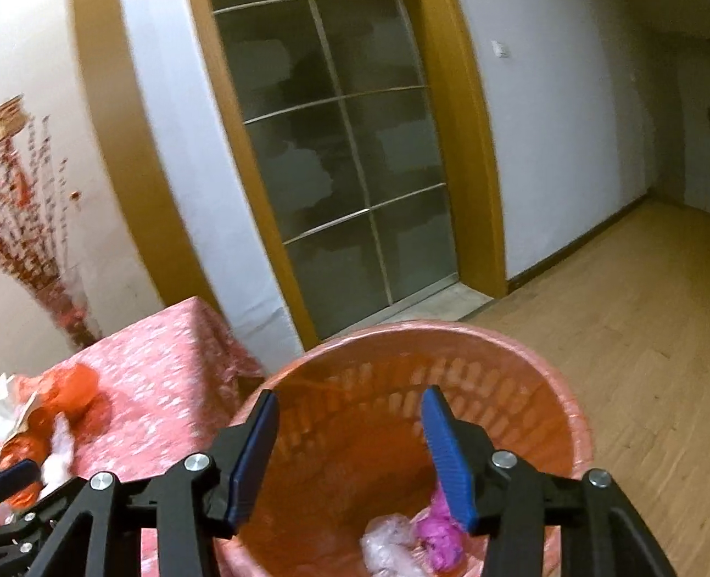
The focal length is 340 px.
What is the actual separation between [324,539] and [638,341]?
4.918 ft

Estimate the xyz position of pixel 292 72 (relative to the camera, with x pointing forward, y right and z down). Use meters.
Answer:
(1.130, -0.239, -0.857)

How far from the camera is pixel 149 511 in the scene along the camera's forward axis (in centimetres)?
5.6

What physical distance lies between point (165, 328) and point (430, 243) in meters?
1.44

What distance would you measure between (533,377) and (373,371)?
0.17 metres

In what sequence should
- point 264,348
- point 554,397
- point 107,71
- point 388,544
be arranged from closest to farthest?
point 554,397, point 388,544, point 107,71, point 264,348

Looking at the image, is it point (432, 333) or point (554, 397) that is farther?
point (432, 333)

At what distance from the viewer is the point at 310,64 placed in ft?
3.76

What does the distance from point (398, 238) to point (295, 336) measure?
0.72 metres

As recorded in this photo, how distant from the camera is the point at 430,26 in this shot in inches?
44.82

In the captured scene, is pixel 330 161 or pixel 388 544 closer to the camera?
pixel 388 544

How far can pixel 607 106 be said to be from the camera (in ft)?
5.51

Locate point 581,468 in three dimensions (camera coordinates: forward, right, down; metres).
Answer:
(0.153, 0.141, 0.108)

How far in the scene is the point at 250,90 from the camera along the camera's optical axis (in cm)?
108.7

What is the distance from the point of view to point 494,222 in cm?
143.1

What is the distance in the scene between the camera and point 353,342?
33.6cm

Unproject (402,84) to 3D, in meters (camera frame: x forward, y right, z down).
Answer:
(1.344, 0.219, -0.940)

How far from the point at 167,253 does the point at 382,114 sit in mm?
1051

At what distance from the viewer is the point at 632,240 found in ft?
5.98

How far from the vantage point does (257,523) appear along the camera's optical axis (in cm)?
21.0

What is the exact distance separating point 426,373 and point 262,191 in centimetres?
80.4

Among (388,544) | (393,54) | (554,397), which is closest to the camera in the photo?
(554,397)
